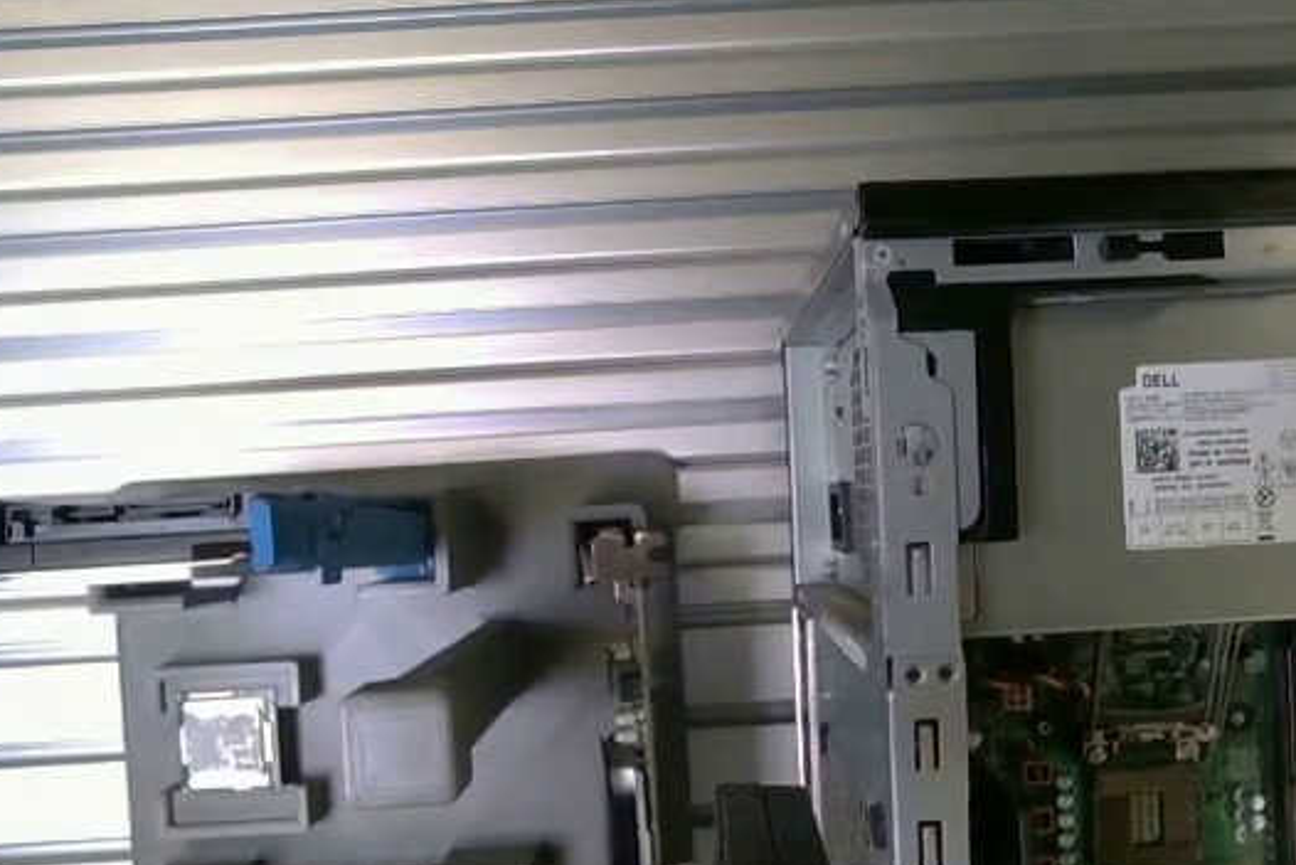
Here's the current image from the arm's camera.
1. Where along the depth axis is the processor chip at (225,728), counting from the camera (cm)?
Estimated at 36.2 cm.
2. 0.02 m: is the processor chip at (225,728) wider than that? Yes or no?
yes
